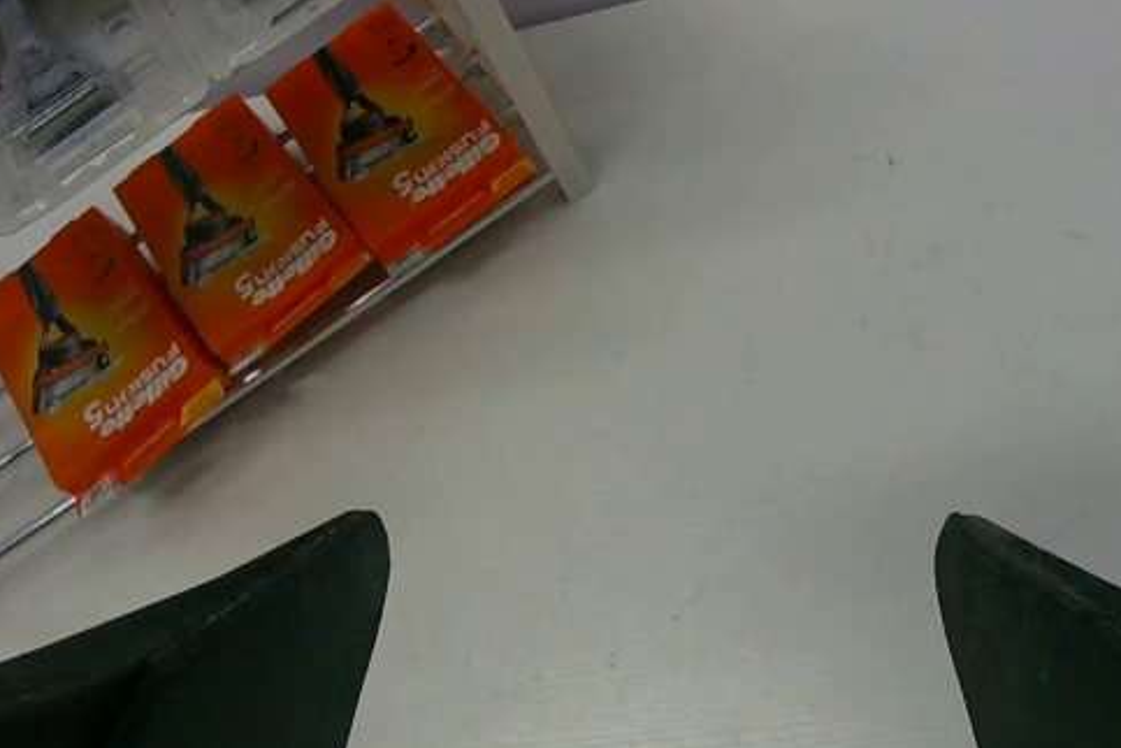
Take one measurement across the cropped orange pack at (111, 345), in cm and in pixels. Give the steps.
True size ≈ 10.4 cm
Opposite edges: (19, 408), (173, 304)
Size in the image = √((173 - 19)² + (408 - 304)²) = 186 px
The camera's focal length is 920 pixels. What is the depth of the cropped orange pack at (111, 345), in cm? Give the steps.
Distance = focal length · true size / size in the image = 920 · 10.4 / 186 = 51.4 cm
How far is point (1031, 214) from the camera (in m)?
0.457
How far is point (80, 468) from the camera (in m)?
0.475
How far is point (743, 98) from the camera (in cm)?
53.8
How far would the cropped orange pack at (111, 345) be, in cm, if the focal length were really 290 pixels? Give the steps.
Distance = focal length · true size / size in the image = 290 · 10.4 / 186 = 16.2 cm
